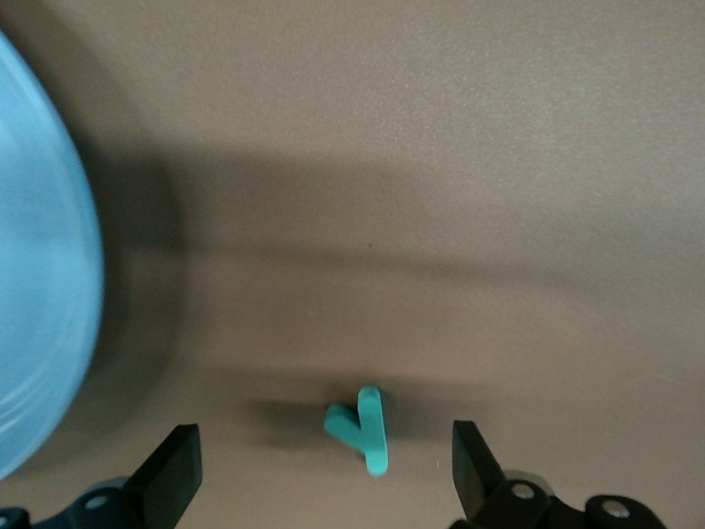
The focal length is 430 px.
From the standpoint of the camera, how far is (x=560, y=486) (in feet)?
0.592

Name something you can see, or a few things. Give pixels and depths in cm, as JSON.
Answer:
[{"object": "blue plate", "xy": [33, 310], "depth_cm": 14.4}]

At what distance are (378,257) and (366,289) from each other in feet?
0.041

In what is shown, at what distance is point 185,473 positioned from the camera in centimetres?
13.6

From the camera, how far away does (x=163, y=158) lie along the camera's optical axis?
141 mm

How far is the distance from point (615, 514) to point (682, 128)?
0.410 feet

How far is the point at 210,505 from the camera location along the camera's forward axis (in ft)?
0.585

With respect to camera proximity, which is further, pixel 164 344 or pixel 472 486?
pixel 164 344

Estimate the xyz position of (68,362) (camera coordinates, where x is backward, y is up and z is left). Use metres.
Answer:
(-0.138, -0.030, 0.094)

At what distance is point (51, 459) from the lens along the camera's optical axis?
17.0cm

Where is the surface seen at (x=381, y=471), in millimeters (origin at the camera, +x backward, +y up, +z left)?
(-168, -80, -10)

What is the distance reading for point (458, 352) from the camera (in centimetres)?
16.3

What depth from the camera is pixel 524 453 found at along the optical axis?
0.175 m

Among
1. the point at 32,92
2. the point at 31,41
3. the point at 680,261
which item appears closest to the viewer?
the point at 32,92

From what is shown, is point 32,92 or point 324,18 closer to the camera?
point 32,92

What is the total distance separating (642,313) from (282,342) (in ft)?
0.448

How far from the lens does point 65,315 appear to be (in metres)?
0.141

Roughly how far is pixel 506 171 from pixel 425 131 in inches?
1.22
